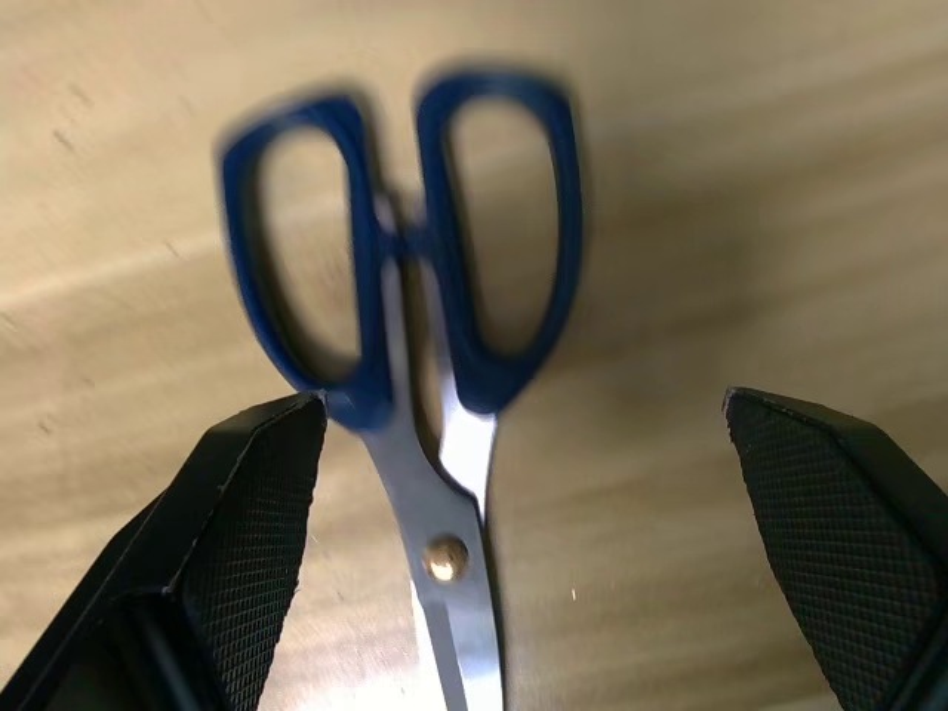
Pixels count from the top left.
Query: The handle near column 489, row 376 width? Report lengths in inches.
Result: Something like 1.5 in.
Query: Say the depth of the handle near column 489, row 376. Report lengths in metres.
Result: The handle near column 489, row 376 sits about 0.137 m away.
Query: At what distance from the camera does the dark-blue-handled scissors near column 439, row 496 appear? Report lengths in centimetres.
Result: About 13.7 cm from the camera.
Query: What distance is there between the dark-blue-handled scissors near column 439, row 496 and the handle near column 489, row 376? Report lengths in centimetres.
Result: I get 3.1 cm.
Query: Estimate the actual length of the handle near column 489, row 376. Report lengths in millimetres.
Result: around 83 mm
